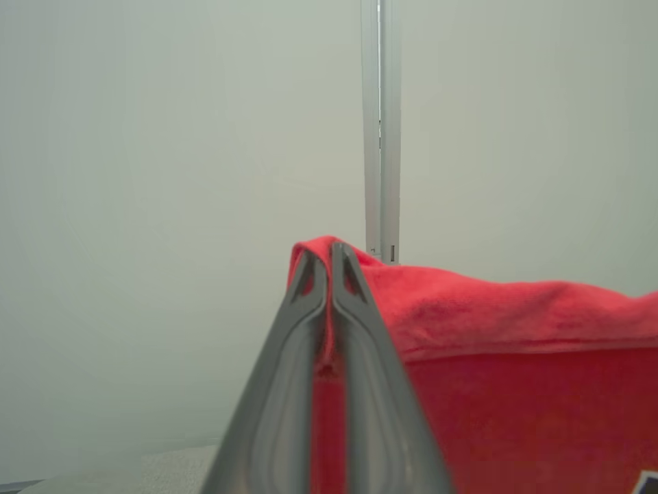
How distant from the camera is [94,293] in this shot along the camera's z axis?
593 mm

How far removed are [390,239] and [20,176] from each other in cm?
66.2

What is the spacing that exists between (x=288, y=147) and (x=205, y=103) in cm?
15.4

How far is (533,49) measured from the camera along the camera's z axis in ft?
1.999

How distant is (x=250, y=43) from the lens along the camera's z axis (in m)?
0.527

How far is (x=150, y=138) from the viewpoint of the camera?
0.540 meters

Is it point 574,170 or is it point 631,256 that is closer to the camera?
point 574,170

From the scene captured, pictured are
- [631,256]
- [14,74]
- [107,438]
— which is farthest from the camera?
[631,256]

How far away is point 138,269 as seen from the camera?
59.6 centimetres

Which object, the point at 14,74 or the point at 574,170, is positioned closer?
the point at 14,74

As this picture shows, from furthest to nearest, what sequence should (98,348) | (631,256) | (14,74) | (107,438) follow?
(631,256), (107,438), (98,348), (14,74)

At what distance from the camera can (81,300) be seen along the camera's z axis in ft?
1.942

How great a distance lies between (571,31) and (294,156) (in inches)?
22.62

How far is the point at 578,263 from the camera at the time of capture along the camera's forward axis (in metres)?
0.776

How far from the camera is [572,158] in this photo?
69.3cm

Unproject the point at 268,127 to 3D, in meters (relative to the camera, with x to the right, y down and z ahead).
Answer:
(-0.103, -0.209, 0.570)

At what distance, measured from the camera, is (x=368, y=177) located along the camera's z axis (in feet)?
2.066

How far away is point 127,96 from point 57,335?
1.495 ft

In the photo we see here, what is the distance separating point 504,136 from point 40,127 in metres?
0.824

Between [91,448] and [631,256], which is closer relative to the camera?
[91,448]

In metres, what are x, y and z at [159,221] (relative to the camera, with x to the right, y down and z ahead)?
(-0.298, -0.047, 0.580)

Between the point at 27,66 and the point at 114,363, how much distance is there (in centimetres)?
53.5

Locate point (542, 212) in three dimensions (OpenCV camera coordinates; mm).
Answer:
(460, -76, 720)
